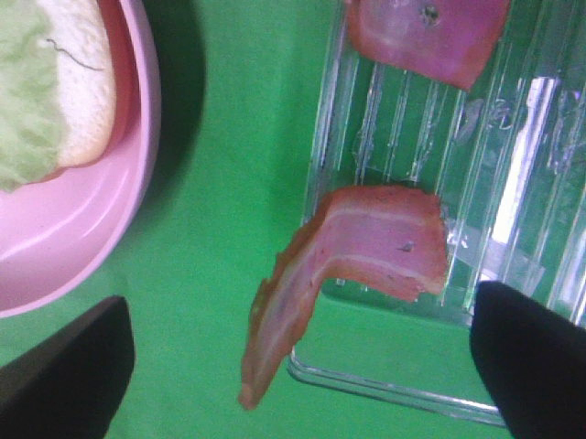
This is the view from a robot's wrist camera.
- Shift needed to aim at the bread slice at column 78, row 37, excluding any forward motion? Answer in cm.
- left: 7.9 cm, up: 6.8 cm
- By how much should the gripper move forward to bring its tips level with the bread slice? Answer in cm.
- 8.6 cm
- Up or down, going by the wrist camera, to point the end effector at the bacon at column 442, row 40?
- up
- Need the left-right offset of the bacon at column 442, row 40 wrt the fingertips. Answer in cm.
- right: 5.7 cm
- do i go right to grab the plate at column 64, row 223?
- no
